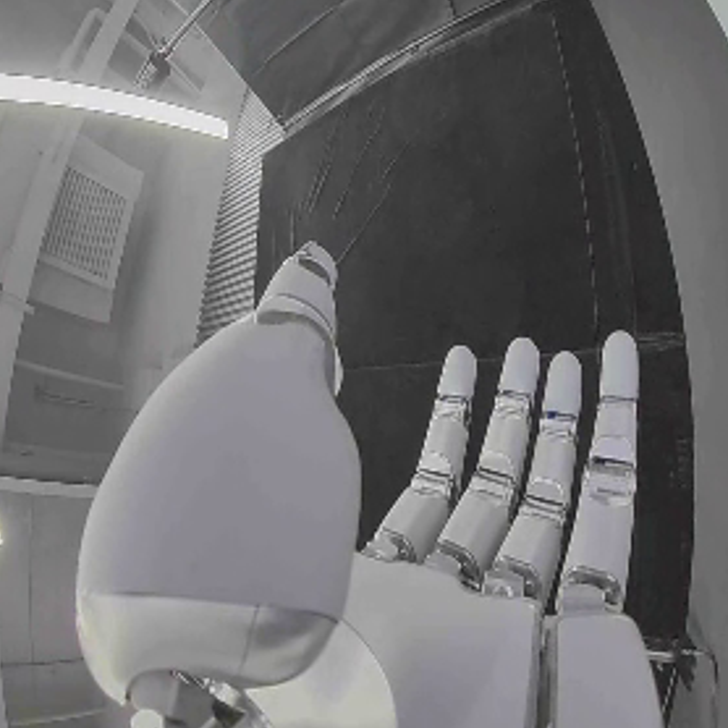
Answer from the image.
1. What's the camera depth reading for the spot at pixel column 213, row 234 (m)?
1.82 metres
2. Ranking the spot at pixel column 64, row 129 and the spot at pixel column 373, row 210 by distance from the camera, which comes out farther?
The spot at pixel column 64, row 129
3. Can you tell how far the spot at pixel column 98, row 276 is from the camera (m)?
1.75 metres
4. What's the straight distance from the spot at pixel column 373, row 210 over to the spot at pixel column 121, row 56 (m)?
2.23 metres
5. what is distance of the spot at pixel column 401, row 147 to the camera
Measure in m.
1.02 metres
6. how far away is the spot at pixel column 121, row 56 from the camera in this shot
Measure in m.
1.76 metres
